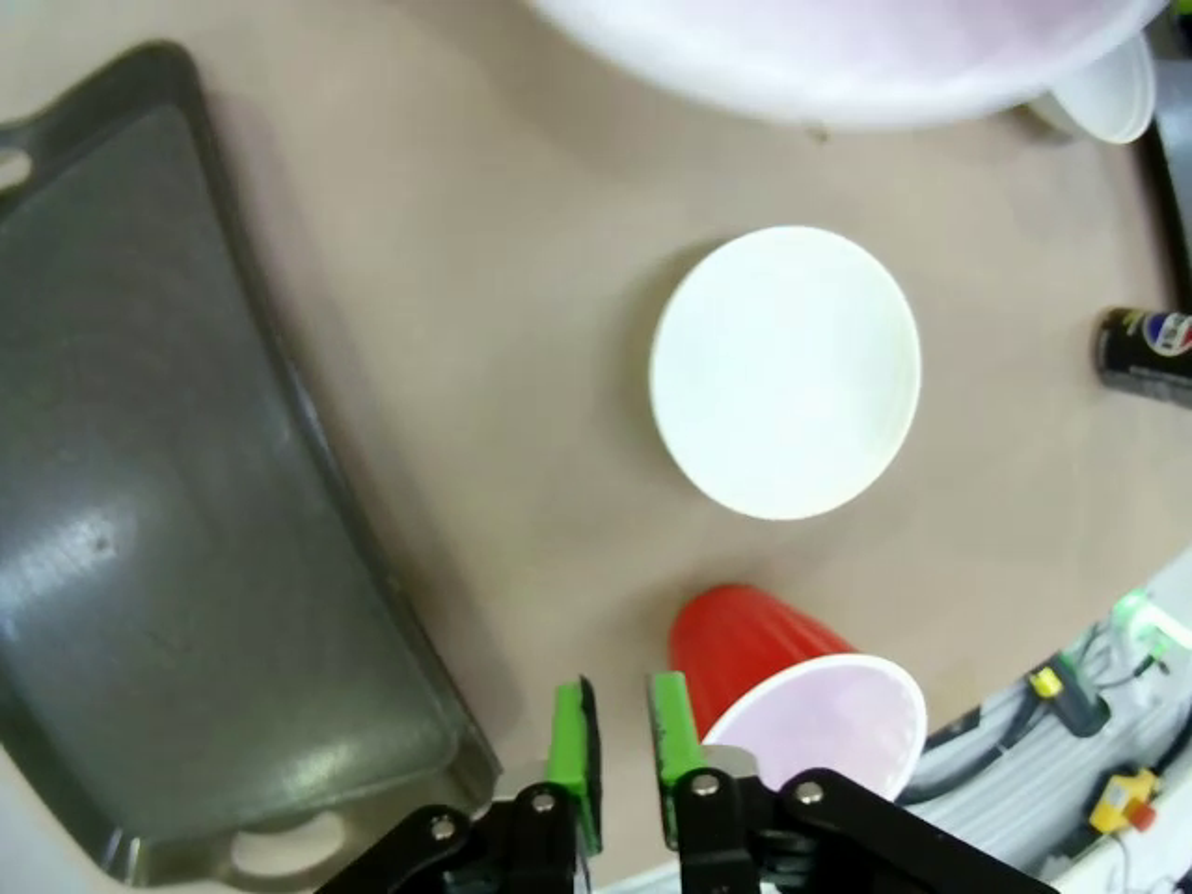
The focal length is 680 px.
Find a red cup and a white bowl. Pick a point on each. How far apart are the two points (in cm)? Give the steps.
Red cup: pixel (734, 637), depth ≈ 26.6 cm
White bowl: pixel (785, 364), depth ≈ 28.9 cm
Difference across the image ≈ 11.9 cm
Depth difference = 28.9 − 26.6 = 2.3 cm
Distance = √(difference across the image² + depth difference²) = √(11.9² + 2.3²) = 12.1 cm
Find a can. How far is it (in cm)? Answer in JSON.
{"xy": [1144, 349], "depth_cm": 29.9}
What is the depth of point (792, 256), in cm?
27.4
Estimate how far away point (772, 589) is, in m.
0.343
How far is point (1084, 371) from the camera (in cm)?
36.7
